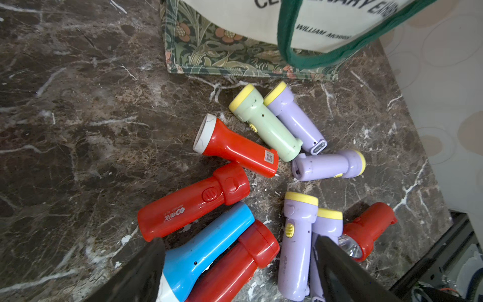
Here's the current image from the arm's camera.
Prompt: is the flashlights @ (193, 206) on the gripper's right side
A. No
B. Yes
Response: A. No

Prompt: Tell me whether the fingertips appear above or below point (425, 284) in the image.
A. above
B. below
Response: A. above

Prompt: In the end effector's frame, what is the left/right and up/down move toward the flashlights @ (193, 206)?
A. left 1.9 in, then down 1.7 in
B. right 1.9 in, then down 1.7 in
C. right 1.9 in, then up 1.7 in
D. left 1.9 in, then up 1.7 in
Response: A. left 1.9 in, then down 1.7 in

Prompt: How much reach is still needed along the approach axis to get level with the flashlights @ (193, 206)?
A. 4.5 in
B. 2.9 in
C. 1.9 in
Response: B. 2.9 in

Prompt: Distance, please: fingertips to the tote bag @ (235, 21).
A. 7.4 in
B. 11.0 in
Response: A. 7.4 in

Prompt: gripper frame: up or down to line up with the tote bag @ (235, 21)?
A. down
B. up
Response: B. up

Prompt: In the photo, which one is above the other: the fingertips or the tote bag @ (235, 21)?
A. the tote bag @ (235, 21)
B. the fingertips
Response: A. the tote bag @ (235, 21)

